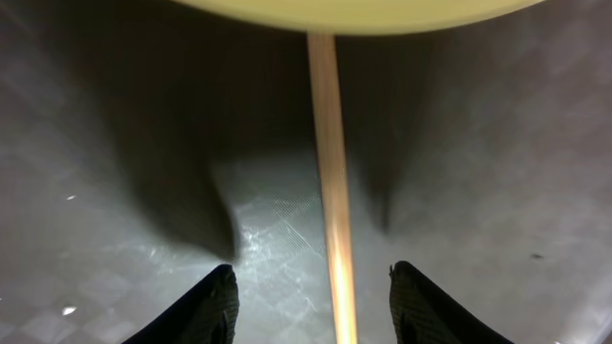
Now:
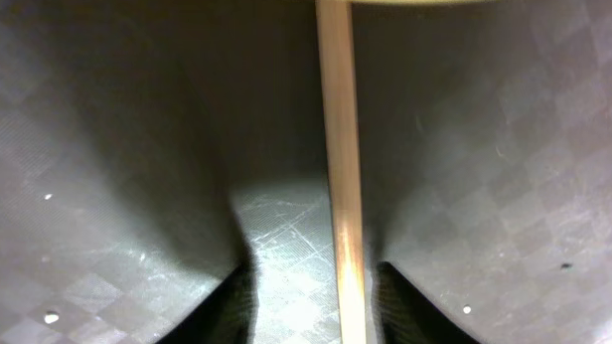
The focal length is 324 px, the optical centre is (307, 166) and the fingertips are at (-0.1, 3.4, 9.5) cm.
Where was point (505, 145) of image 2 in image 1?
[474, 149]
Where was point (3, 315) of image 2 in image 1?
[24, 309]
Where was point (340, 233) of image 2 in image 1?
[330, 228]
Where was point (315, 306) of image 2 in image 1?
[309, 297]
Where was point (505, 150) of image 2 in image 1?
[474, 153]
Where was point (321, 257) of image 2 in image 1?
[314, 251]
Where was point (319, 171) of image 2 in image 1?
[310, 174]
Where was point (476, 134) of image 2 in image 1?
[447, 138]
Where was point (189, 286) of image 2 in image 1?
[194, 280]
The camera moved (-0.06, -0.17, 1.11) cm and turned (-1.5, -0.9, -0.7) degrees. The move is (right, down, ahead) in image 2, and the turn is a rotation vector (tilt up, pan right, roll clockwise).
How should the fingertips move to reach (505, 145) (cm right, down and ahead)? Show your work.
In image 1: (474, 149)
Lens distortion: small
Without the rotation = (474, 149) rotated by (1.5, 0.9, 0.7) degrees = (481, 142)
Shift in x = 481 - 505 = -24 px
Pixels from centre = 481 - 307 = 174 px
Depth = (focal length * move right - pixels from centre * move ahead) / shift = (324 * (-0.06) - 174 * 1.11) / (-24) = (-19.44 - 193.14) / (-24) = -212.58 / (-24) = 8.9 cm
Right of the camera = (x - centre x) * depth / focal length = (505 - 307) * 8.9 / 324 = 5.4 cm
Down from the camera = (y - centre y) * depth / focal length = (145 - 166) * 8.9 / 324 = -0.6 cm
Offset = (right, down, depth) - fingertips = (5.4, -0.6, 8.9) - (-0.1, 3.4, 9.5) = (5.5, -4.0, -0.6) cm
Would the fingertips close on that exact spot? no
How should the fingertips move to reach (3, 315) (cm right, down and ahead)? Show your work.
In image 1: (24, 309)
Lens distortion: small
Without the rotation = (24, 309) rotated by (1.5, 0.9, 0.7) degrees = (34, 294)
Shift in x = 34 - 3 = 31 px
Pixels from centre = 34 - 307 = -273 px
Depth = (focal length * move right - pixels from centre * move ahead) / shift = (324 * (-0.06) - (-273) * 1.11) / 31 = (-19.44 - (-303.03)) / 31 = 283.59 / 31 = 9.1 cm
Right of the camera = (x - centre x) * depth / focal length = (3 - 307) * 9.1 / 324 = -8.5 cm
Down from the camera = (y - centre y) * depth / focal length = (315 - 166) * 9.1 / 324 = 4.2 cm
Offset = (right, down, depth) - fingertips = (-8.5, 4.2, 9.1) - (-0.1, 3.4, 9.5) = (-8.4, 0.8, -0.4) cm
Would the fingertips close on that exact spot? no
